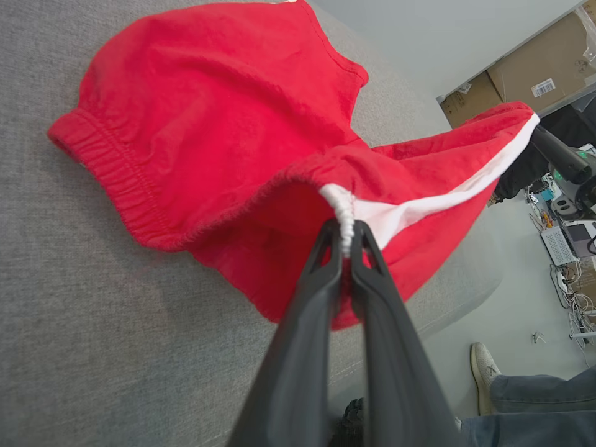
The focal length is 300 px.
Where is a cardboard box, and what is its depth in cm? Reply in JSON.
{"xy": [563, 64], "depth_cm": 99.6}
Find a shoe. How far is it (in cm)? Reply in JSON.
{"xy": [486, 371], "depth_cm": 93.9}
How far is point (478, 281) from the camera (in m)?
0.445
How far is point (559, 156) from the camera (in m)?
0.253
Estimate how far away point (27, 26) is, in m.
0.140
